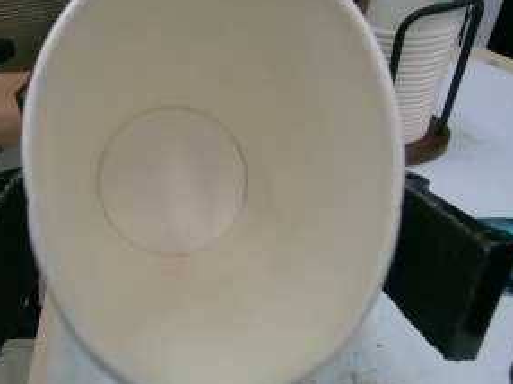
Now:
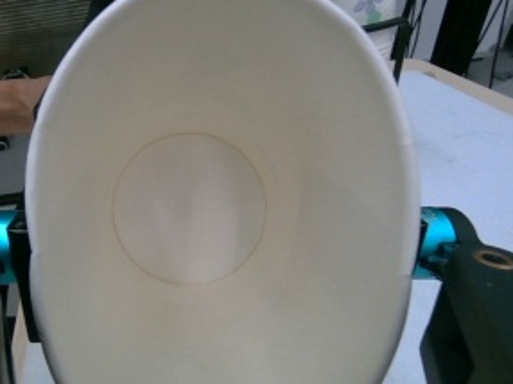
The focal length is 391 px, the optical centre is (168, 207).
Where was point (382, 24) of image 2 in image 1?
[449, 4]
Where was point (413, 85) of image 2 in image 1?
[476, 75]
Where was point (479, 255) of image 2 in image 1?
on the gripper
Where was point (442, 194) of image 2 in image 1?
[511, 198]
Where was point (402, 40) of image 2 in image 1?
[473, 23]
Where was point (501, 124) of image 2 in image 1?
out of view
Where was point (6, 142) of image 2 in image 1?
hidden
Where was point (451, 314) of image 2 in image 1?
on the gripper
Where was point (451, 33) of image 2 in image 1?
out of view
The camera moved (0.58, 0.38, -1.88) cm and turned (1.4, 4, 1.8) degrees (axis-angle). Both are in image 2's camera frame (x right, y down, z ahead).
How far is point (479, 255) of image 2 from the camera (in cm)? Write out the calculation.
Same point in image 1: it moves with the camera, so can't triangulate
Depth by eye ≈ 6.4 cm
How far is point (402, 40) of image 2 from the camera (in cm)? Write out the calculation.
Same point in image 1: (473, 23)
Lens distortion: small
Without the rotation = (473, 23) rotated by (-1.4, -4, -1.8) degrees = (423, 35)
Shift in x = 423 - 402 = 21 px
Pixels from centre = 423 - 168 = 255 px
Depth = (focal length × move right - pixels from centre × move ahead) / shift = (391 × 0.58 - 255 × (-1.88)) / 21 = (226.78 - (-479.4)) / 21 = 706.18 / 21 = 33.6 cm
